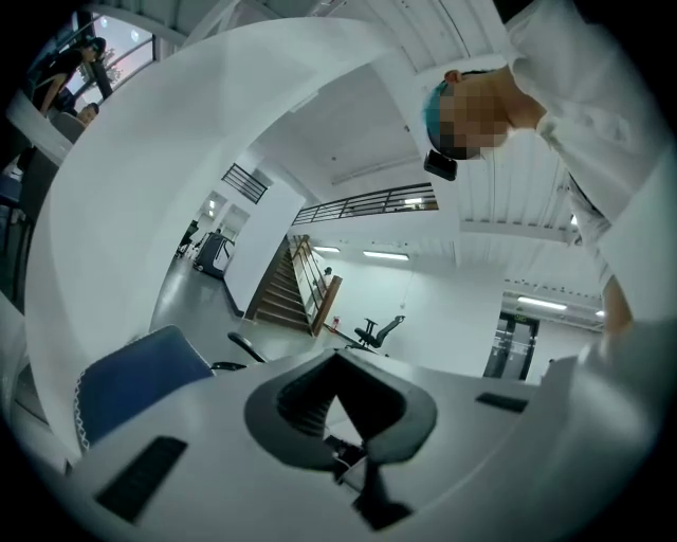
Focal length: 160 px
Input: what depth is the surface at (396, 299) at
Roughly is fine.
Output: 334 cm
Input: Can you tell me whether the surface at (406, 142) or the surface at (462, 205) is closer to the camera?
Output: the surface at (462, 205)
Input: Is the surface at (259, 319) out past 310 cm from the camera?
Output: nope
